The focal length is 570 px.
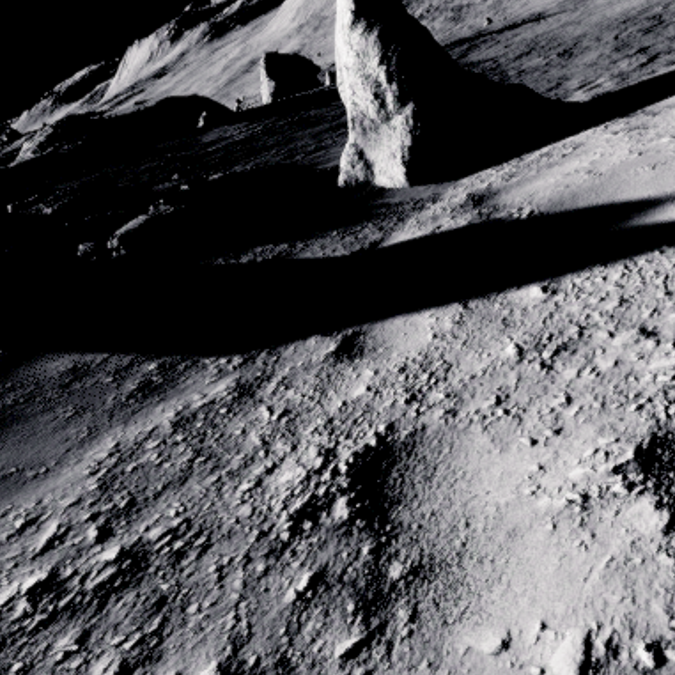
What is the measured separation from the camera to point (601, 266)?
9.52ft

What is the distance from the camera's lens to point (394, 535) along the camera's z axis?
5.69 ft

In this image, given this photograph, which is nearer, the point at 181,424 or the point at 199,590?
the point at 199,590

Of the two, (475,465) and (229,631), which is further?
(475,465)

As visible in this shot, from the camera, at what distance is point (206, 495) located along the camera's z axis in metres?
2.37

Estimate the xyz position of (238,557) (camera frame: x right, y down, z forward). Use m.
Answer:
(-0.35, 0.78, 1.93)

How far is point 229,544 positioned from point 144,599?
334mm

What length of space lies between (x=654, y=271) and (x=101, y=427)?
3.06 metres

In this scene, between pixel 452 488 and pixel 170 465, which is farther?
pixel 170 465

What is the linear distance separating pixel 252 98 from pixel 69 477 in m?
89.6

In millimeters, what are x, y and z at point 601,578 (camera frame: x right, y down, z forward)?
(656, 598, 1299)

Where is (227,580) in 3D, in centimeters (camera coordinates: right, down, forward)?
(-37, 82, 183)

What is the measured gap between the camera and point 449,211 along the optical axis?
555 centimetres

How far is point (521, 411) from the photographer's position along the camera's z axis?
2061 millimetres

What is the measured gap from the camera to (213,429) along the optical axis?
2.96 m

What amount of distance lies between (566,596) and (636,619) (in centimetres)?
17

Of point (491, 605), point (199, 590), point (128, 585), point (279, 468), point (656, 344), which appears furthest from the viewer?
point (279, 468)

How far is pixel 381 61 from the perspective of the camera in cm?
747

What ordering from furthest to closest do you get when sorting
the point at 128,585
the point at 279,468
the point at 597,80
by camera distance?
the point at 597,80 → the point at 279,468 → the point at 128,585

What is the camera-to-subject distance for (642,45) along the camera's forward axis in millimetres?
15461

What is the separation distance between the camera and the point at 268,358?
3.67 metres

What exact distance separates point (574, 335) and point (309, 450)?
1.24 meters

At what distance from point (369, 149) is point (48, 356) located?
5141 mm
